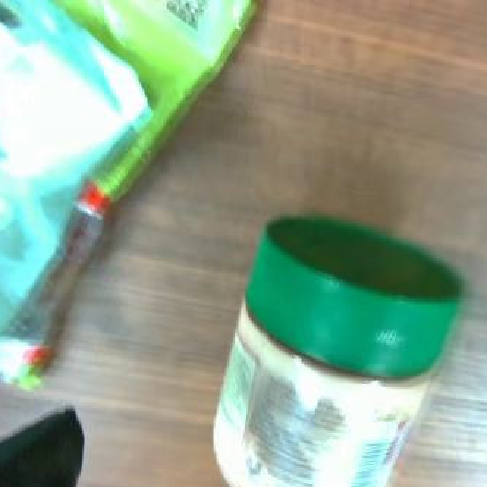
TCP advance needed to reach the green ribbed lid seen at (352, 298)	36 millimeters
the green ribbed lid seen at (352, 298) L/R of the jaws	right
